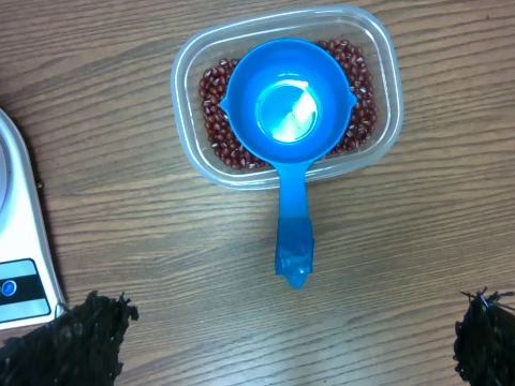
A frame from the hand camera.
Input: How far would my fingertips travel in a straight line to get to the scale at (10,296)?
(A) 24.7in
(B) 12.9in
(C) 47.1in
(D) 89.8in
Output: B
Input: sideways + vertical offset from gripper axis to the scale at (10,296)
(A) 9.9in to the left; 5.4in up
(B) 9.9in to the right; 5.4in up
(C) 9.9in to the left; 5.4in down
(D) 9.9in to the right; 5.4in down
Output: C
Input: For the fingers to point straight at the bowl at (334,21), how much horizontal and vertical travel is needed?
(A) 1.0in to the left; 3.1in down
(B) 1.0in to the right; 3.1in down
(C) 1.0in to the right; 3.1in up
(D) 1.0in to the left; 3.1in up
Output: C
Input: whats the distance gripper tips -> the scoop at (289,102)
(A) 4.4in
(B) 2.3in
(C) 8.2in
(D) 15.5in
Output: C
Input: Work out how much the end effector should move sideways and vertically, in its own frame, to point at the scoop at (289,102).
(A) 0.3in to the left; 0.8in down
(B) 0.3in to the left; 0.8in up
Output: B
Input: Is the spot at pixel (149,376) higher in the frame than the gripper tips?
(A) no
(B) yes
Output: A
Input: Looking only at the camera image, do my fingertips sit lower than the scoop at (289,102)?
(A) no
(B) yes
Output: B
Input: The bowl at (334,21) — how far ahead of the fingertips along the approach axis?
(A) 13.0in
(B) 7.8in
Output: B
